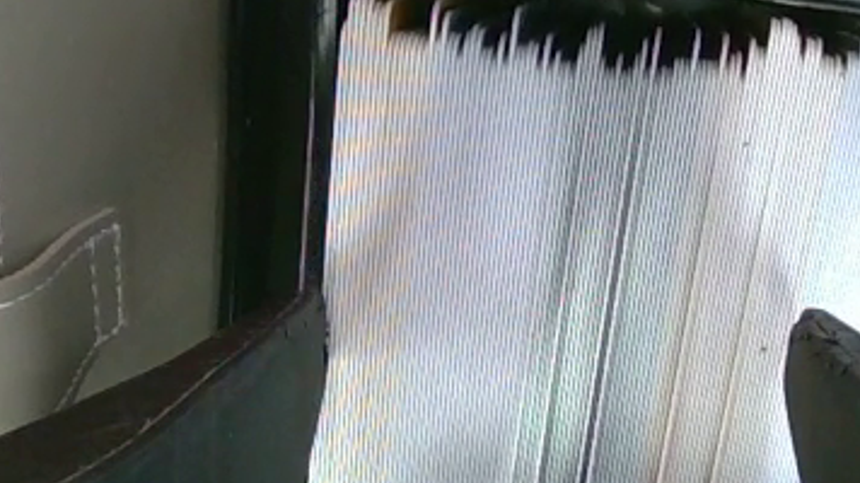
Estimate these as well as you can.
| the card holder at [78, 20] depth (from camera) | 0.127 m |
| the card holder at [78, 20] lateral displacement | left: 0.064 m |
